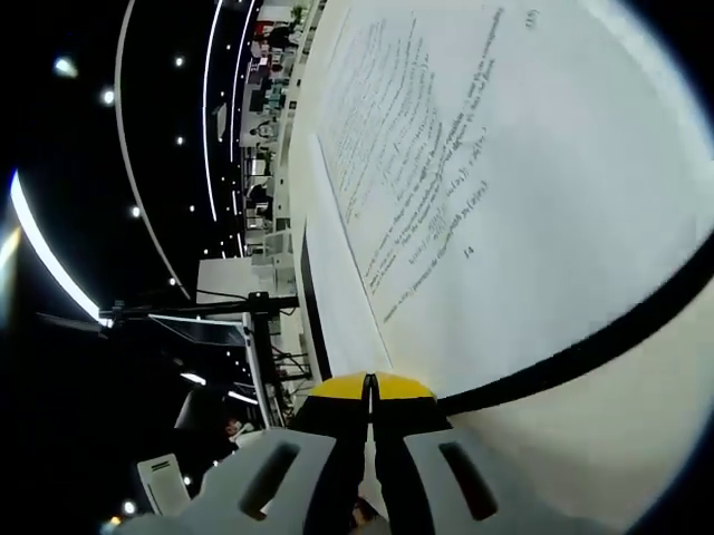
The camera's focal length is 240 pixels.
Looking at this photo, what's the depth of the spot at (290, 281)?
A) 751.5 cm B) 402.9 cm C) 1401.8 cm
B
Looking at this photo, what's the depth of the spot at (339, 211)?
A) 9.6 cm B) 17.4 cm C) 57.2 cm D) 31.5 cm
B
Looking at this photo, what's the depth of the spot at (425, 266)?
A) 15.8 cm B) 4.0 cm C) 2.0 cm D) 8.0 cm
D
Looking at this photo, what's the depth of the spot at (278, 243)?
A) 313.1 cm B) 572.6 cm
A
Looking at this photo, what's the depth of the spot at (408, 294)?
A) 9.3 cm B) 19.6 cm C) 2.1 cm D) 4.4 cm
A
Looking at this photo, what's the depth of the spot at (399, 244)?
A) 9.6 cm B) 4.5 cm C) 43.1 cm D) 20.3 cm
A
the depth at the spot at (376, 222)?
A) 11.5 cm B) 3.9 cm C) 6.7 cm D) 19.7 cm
A
